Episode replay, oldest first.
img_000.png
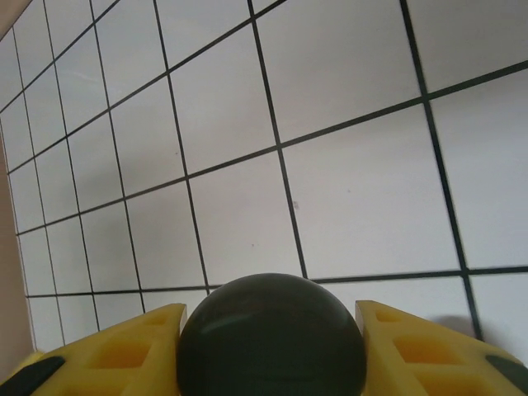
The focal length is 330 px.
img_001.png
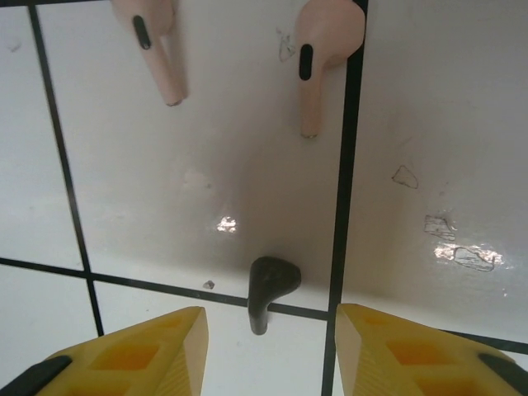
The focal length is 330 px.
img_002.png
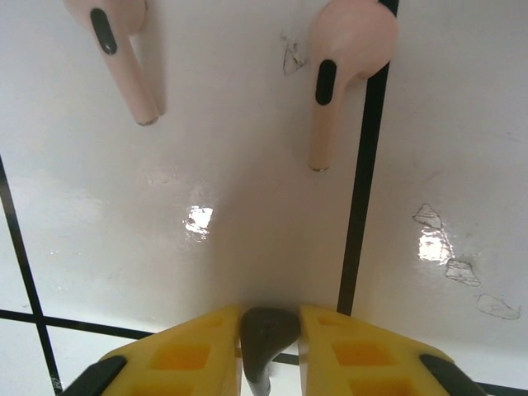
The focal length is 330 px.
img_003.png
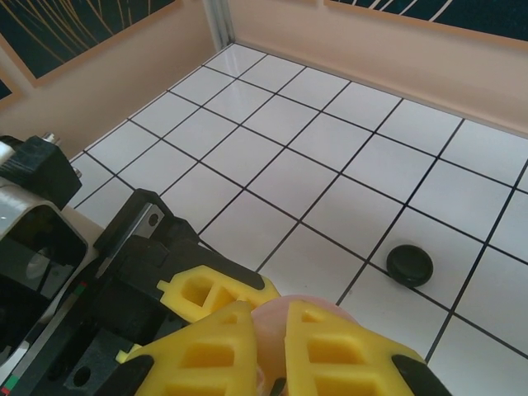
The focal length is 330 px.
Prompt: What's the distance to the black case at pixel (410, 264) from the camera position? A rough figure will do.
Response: 0.36 metres

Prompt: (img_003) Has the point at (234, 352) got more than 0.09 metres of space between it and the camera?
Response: no

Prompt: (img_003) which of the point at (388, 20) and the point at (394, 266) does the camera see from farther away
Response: the point at (388, 20)

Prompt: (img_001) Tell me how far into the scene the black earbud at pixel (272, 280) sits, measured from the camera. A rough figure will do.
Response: 0.10 metres

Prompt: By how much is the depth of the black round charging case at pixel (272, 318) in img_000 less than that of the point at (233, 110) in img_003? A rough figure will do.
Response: 0.52 metres

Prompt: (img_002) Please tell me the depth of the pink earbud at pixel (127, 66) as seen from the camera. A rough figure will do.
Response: 0.07 metres

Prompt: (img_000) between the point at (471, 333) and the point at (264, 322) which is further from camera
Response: the point at (471, 333)

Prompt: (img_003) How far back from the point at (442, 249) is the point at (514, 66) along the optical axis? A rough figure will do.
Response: 0.06 metres

